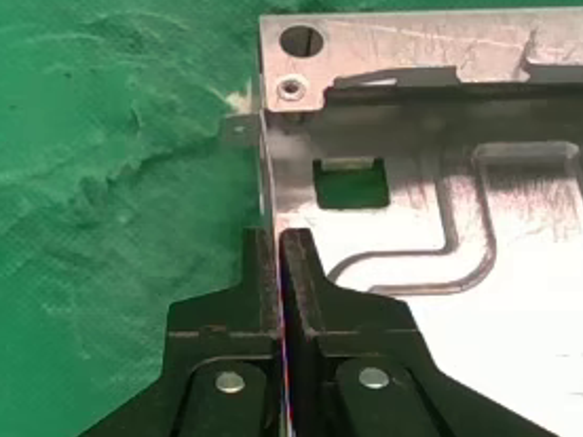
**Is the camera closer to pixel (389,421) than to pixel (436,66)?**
Yes

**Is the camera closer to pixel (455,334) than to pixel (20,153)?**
Yes

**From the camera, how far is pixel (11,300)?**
Approx. 189 millimetres

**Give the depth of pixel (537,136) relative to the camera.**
Approx. 180 millimetres

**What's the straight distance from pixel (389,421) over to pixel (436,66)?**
Approx. 84 millimetres

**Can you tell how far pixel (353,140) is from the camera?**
Approx. 177 millimetres

